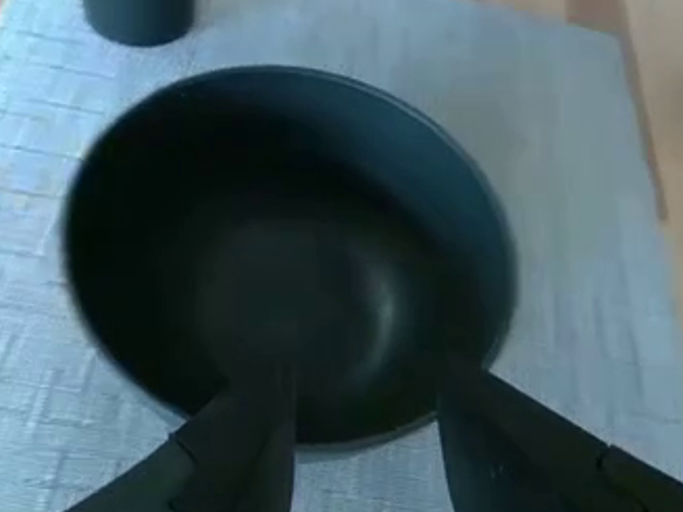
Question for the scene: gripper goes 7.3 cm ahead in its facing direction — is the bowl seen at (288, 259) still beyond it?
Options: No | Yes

Yes

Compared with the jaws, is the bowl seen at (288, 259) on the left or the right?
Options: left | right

left

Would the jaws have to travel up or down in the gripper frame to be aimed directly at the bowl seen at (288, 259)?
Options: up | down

down

